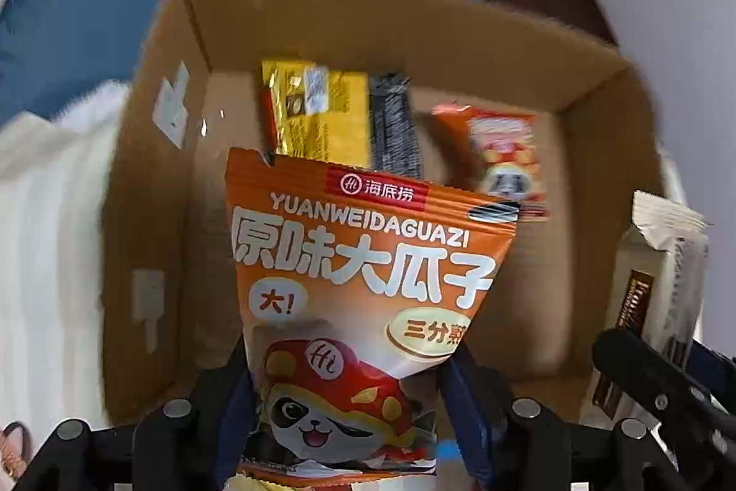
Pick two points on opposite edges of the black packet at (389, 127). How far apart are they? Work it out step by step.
Actual size ≈ 3.2 cm
Edge pixels: (371, 128), (415, 126)
Size in the image = sqrt((415 - 371)^2 + (128 - 126)^2) = 44 px
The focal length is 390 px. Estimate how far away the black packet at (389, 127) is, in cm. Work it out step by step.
Distance from the camera = focal length * actual size / size in the image = 390 * 3.2 / 44 = 28.4 cm
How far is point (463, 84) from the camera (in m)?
0.279
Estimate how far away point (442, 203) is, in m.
0.084
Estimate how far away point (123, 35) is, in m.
0.631
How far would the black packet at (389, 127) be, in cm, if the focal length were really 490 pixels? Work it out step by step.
Distance from the camera = focal length * actual size / size in the image = 490 * 3.2 / 44 = 35.6 cm
